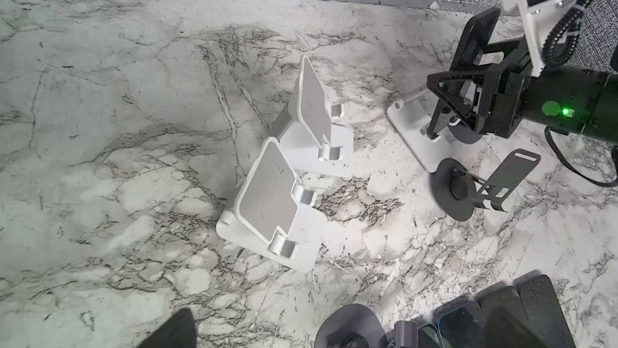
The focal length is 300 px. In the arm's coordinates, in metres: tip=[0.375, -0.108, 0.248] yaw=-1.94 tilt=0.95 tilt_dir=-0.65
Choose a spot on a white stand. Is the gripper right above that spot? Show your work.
White stand: at (315, 141)
Where the gripper would land: (245, 310)
Offset right in the picture ≈ 0.040 m
Offset up in the picture ≈ 0.139 m
Picture right, in the arm's axes = (cos(yaw), sin(yaw)) = (cos(-1.94), sin(-1.94)) = (-0.361, -0.933)
Picture up, in the arm's axes = (-sin(yaw), cos(yaw)) = (0.933, -0.361)
Move = offset right × picture right + offset up × picture up = 0.040 × (-0.361, -0.933) + 0.139 × (0.933, -0.361) = (0.115, -0.087) m
Goal = tip + move = (0.375, -0.108) + (0.115, -0.087) = (0.490, -0.195) m
Length of the move = √(0.115² + (-0.087)²) = 0.144 m
Lined up (within 0.02 m)? 0.144 ≥ 0.02, so no
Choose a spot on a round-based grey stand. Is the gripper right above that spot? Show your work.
Round-based grey stand: at (352, 327)
Where the gripper would land: (245, 310)
Offset right in the picture ≈ 0.114 m
Offset up in the picture ≈ -0.017 m
Picture right, in the arm's axes = (cos(yaw), sin(yaw)) = (cos(-1.94), sin(-1.94)) = (-0.361, -0.933)
Picture up, in the arm's axes = (-sin(yaw), cos(yaw)) = (0.933, -0.361)
Move = offset right × picture right + offset up × picture up = 0.114 × (-0.361, -0.933) + (-0.017) × (0.933, -0.361) = (-0.057, -0.100) m
Goal = tip + move = (0.375, -0.108) + (-0.057, -0.100) = (0.318, -0.208) m
Length of the move = √((-0.057)² + (-0.100)²) = 0.115 m
Lined up (within 0.02 m)? 0.115 ≥ 0.02, so no
